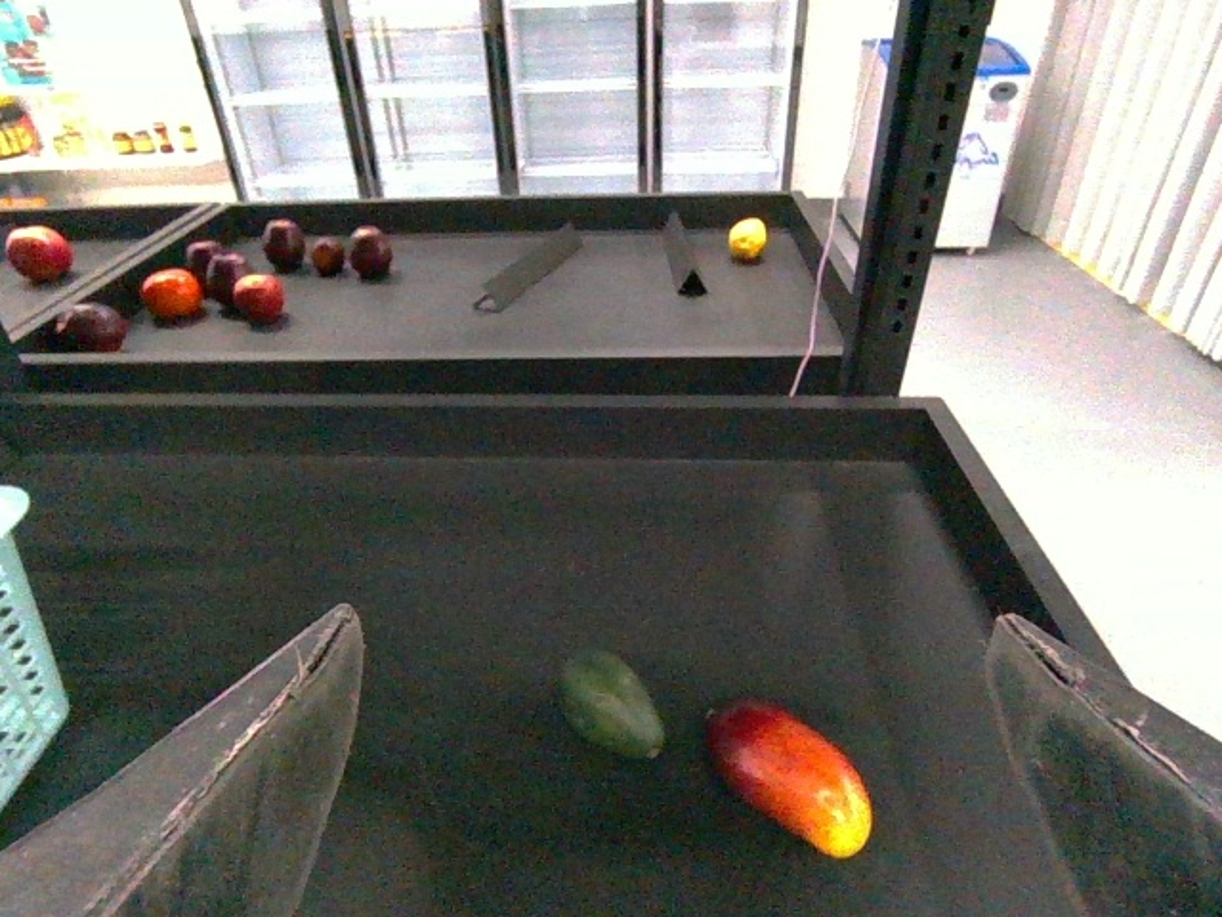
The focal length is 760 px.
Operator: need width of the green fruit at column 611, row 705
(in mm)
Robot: around 56 mm
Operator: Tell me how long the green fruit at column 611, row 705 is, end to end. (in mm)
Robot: around 90 mm
